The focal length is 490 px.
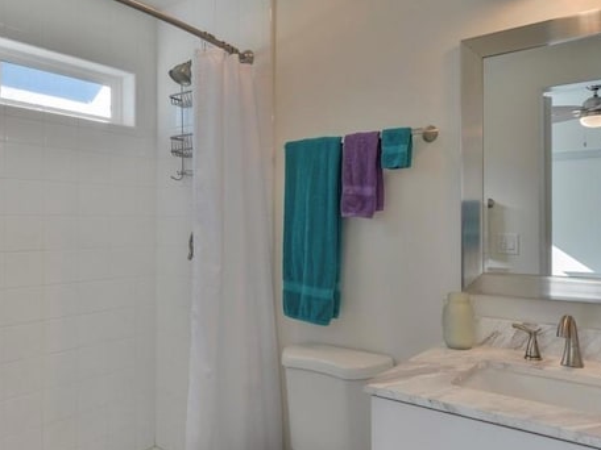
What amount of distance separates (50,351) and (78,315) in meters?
0.20

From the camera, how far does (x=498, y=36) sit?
1.55 metres

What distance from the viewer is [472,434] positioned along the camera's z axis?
42.0 inches

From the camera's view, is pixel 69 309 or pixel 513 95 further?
pixel 69 309

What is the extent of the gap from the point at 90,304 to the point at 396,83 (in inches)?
68.7

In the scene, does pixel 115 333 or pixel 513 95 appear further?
pixel 115 333

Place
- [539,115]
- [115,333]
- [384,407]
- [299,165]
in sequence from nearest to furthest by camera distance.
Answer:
[384,407] < [539,115] < [299,165] < [115,333]

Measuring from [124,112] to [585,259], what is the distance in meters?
2.27

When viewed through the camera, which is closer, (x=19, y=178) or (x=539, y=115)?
(x=539, y=115)

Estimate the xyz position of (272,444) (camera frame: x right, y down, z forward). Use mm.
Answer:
(-119, 928, 2032)

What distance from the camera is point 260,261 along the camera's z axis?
6.78 ft

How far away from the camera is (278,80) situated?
2164mm

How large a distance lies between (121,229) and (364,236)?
1333 millimetres

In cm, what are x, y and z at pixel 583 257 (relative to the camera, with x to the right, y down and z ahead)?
(84, 10, 142)

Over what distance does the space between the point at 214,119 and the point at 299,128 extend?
37cm

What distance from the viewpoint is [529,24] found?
1.51 m

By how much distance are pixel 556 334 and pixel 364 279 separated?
69 cm

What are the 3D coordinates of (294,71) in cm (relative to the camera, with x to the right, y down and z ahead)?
(-2, -66, 211)

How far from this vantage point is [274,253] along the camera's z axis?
7.08 feet

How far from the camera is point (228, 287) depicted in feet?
6.42

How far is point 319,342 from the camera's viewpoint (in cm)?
198

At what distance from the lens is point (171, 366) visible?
8.45 ft

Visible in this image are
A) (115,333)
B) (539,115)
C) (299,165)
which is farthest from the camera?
(115,333)
